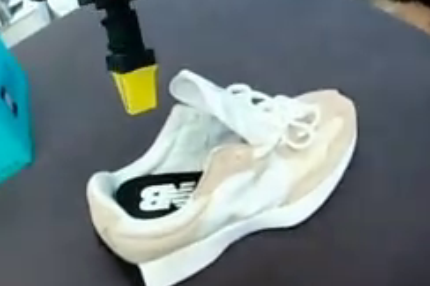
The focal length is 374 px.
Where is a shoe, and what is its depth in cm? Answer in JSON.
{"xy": [226, 178], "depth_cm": 29.7}
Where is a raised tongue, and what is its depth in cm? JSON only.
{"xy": [194, 90], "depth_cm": 28.5}
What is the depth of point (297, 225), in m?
0.352
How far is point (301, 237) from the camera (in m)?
0.342
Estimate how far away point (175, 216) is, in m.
0.297
